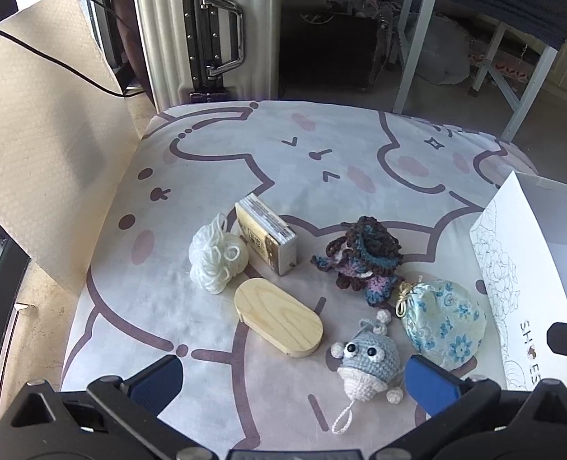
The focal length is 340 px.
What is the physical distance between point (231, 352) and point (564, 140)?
1456 millimetres

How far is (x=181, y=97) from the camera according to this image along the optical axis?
0.57 meters

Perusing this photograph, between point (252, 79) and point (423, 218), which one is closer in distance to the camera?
point (423, 218)

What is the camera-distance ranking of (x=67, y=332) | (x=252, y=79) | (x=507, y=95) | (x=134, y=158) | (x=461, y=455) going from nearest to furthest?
(x=461, y=455) → (x=67, y=332) → (x=134, y=158) → (x=252, y=79) → (x=507, y=95)

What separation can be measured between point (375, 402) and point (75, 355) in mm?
316

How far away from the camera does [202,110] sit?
535mm

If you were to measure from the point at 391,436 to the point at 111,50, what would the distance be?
0.76 meters

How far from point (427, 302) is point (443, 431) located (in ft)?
0.85

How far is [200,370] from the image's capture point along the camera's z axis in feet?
0.94

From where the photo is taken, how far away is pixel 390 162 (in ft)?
1.56

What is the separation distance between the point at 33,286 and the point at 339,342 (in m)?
0.44

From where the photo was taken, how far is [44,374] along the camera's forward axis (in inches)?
12.65

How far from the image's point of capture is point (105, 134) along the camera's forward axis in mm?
433

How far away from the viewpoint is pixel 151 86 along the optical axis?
0.56m

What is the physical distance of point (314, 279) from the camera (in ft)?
1.14

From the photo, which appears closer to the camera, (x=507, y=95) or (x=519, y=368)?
(x=519, y=368)

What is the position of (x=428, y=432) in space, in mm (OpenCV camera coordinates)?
(33, 44, 60)

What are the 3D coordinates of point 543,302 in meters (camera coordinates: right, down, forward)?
(0.244, 0.058, 0.241)

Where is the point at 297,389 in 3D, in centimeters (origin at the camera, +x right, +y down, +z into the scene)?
(1.2, 14.2, 27.8)

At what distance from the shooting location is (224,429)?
0.834 feet

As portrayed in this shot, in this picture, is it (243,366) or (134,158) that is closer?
(243,366)

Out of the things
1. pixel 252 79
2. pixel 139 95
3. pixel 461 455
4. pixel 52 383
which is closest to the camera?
pixel 461 455

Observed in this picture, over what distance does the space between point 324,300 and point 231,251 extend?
10.5 cm
